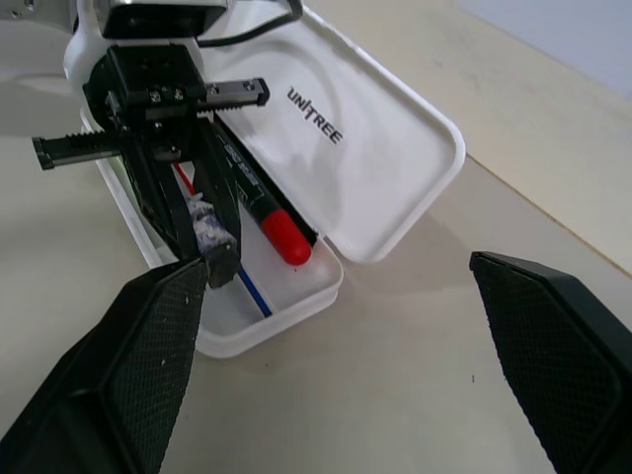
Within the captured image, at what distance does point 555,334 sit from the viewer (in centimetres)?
6.8

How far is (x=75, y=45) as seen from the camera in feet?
0.54

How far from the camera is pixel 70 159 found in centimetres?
16.0

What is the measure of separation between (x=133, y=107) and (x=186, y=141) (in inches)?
1.25

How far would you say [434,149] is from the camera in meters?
0.18

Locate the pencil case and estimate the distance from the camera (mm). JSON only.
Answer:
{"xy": [385, 169], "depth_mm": 200}

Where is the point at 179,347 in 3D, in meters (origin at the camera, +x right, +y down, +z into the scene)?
(-0.027, 0.023, 0.080)

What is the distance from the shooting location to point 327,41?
229 mm

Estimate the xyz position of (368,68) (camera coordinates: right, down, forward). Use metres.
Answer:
(0.031, -0.089, 0.206)

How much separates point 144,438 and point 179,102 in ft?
0.45

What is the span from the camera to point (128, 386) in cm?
6.0

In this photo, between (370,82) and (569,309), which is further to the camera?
(370,82)

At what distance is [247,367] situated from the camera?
0.603 feet

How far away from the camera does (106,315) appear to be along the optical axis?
0.07 metres

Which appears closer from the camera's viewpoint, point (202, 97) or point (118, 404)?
point (118, 404)

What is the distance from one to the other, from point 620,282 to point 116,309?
0.35m

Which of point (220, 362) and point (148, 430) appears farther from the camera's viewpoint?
point (220, 362)

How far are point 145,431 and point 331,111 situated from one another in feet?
0.65
